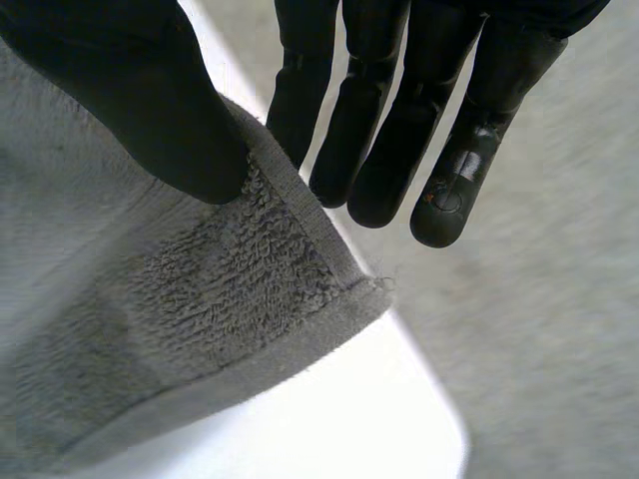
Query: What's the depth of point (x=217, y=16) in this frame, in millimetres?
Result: Point (x=217, y=16) sits about 811 millimetres away.
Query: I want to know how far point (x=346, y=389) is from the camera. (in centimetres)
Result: 50.2 centimetres or so.
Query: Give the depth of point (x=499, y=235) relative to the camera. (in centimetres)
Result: Maybe 61.5 centimetres.
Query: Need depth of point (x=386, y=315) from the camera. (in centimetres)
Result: Roughly 70.0 centimetres.
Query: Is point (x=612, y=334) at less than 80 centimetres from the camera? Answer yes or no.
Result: yes
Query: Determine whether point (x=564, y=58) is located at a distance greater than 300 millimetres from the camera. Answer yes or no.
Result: yes
